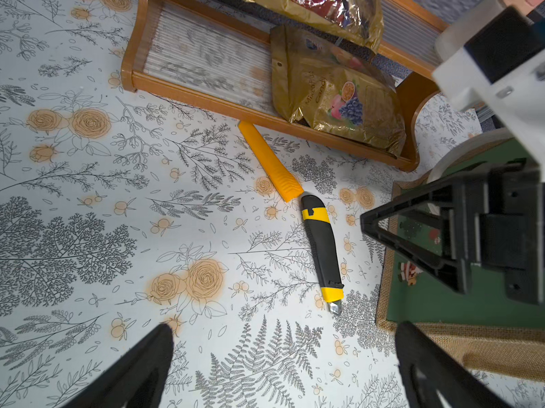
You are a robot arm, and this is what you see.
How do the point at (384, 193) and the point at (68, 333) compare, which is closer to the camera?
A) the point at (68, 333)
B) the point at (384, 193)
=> A
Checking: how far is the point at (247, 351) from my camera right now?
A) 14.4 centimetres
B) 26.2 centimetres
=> B
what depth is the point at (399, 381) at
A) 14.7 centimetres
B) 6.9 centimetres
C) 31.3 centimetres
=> C
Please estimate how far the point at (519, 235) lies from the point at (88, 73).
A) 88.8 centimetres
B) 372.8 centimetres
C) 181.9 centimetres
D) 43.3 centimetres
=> D
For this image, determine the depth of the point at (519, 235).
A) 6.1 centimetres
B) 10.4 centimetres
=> B
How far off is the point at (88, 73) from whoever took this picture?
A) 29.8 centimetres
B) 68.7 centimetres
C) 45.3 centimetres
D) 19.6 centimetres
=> A
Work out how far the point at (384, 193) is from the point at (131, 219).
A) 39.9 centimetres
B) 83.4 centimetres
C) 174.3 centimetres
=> A
